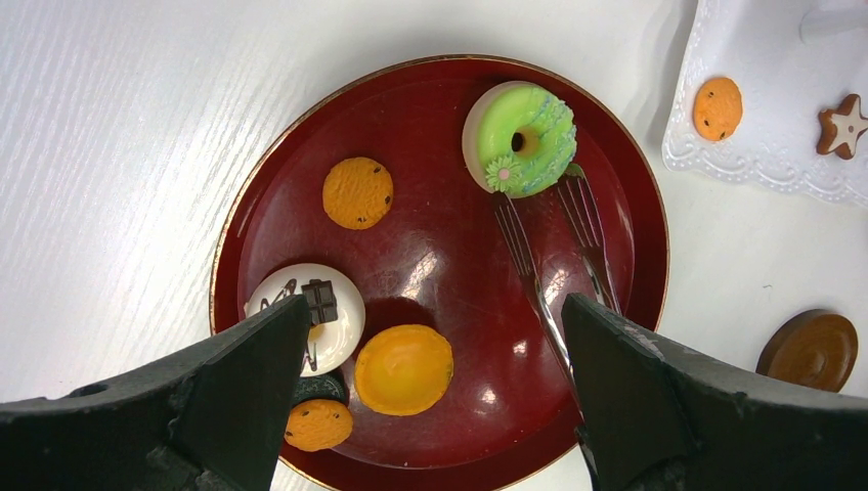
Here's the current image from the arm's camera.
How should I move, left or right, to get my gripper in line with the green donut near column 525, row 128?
right
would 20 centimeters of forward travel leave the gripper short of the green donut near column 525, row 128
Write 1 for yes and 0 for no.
0
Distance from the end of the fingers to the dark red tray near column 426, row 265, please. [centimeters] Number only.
14.2
